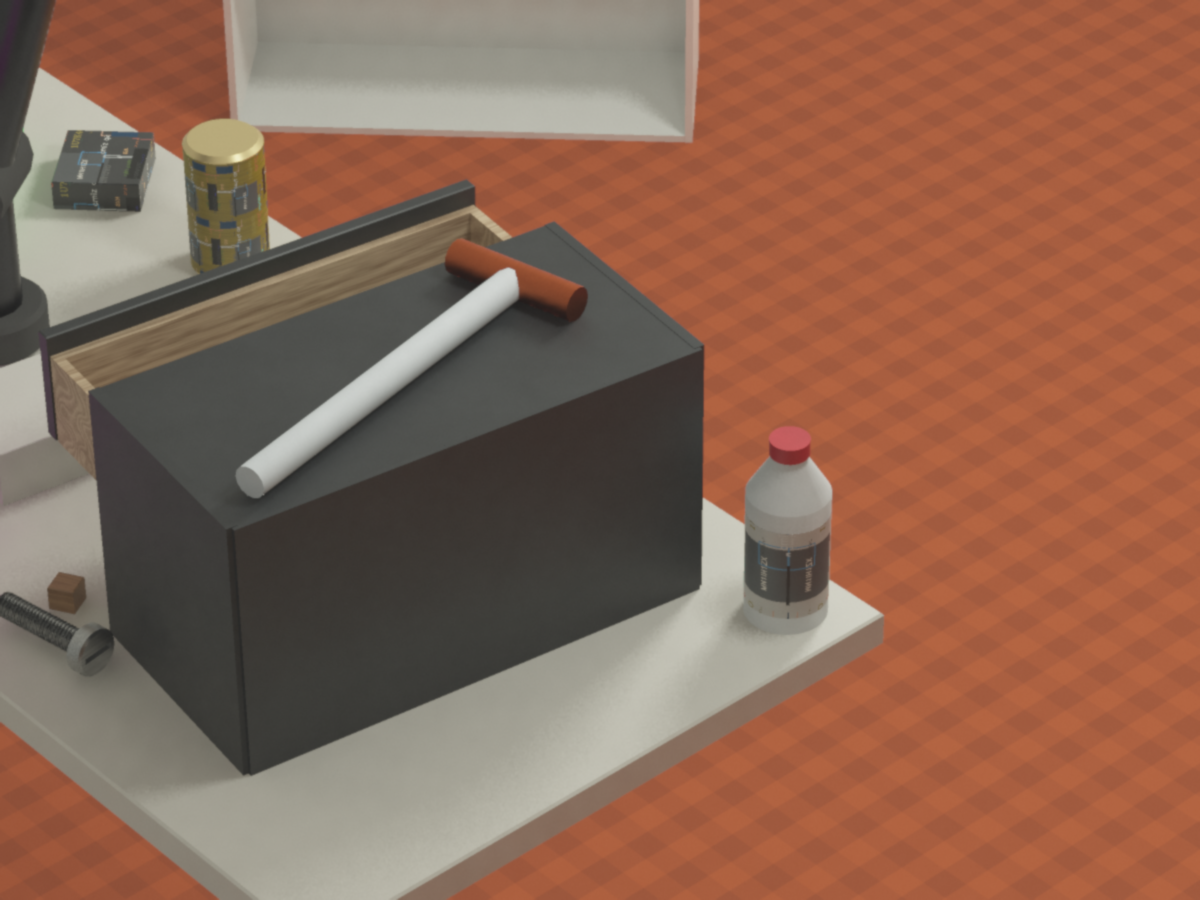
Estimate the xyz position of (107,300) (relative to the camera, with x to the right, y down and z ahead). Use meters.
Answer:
(-0.402, -0.122, 3.552)

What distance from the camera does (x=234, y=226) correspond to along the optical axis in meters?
3.536

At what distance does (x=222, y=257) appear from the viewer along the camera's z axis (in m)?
3.553

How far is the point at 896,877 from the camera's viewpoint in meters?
4.167

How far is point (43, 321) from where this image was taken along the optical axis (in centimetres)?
348.5

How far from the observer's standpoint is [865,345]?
4.895 m

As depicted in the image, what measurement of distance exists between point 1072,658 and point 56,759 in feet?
5.204

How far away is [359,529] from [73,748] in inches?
10.81

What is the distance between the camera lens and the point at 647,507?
10.362ft

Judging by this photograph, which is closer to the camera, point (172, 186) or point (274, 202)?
point (172, 186)

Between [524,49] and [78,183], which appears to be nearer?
[78,183]

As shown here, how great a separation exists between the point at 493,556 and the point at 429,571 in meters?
0.054

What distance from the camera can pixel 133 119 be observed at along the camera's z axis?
529.7 centimetres

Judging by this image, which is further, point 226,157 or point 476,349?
point 226,157

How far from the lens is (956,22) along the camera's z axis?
547.5cm

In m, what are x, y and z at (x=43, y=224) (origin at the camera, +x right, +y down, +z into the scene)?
(-0.467, -0.189, 3.645)

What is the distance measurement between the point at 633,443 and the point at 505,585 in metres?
0.137
